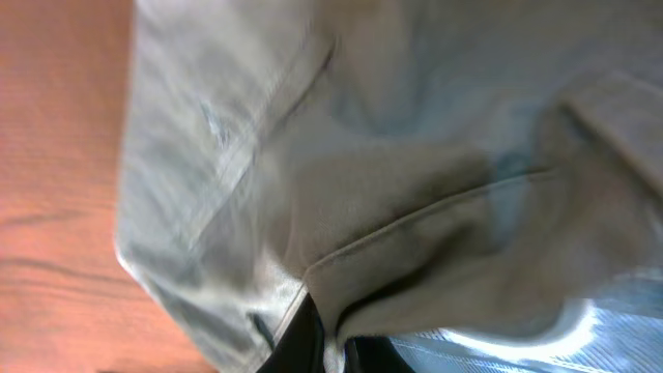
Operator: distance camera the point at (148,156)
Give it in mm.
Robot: 226
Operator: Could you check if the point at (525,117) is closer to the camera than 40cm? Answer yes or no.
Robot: Yes
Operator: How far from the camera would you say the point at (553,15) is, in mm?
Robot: 145
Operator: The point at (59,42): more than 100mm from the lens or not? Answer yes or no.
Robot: Yes
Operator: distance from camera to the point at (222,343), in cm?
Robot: 29.5
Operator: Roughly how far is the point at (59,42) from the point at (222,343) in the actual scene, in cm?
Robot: 25.3
